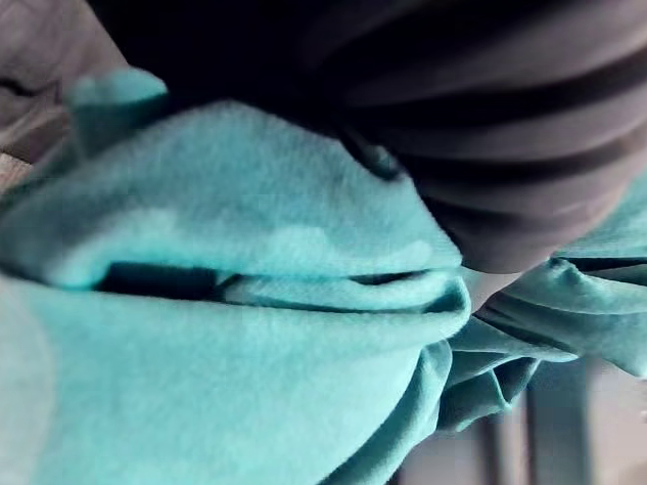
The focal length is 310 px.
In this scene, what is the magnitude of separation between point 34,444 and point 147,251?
0.098ft

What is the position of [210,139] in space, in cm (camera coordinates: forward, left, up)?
(5.2, 1.9, 1.7)

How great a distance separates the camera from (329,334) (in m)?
0.06

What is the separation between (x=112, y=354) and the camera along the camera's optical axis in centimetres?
4.8

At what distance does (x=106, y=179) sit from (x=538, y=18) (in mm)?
60

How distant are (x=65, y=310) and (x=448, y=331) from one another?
71 mm

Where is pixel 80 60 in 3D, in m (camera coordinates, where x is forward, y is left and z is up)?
(0.246, 0.188, 0.140)

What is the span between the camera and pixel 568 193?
64 mm

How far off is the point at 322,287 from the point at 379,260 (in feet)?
0.04

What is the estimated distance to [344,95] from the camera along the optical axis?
0.178 feet

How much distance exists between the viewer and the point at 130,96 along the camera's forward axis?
5.5cm

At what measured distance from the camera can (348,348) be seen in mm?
61

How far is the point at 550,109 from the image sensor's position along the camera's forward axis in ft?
0.20

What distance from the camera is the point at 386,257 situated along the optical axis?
0.06 metres

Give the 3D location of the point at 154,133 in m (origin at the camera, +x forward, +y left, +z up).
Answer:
(0.049, 0.026, 0.017)

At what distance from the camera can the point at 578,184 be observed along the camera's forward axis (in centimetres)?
6.1

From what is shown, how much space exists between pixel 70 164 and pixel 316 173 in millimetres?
42
